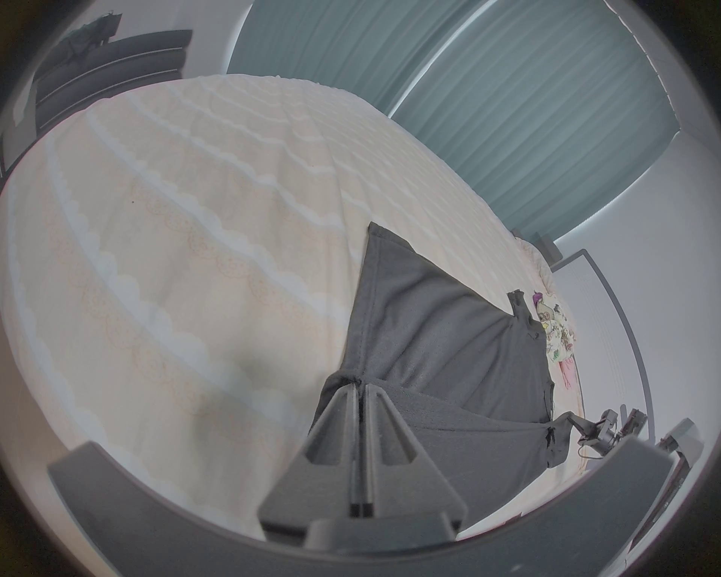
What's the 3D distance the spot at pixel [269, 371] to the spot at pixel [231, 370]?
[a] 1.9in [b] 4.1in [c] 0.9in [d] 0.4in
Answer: [c]
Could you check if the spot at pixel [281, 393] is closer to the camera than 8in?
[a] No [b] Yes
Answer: [b]
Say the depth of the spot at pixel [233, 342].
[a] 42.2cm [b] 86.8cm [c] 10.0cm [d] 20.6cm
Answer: [c]
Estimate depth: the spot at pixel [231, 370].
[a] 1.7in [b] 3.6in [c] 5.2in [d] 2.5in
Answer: [b]
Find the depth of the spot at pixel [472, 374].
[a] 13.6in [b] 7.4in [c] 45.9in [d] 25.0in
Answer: [b]
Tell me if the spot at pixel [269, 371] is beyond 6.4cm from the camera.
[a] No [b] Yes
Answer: [b]
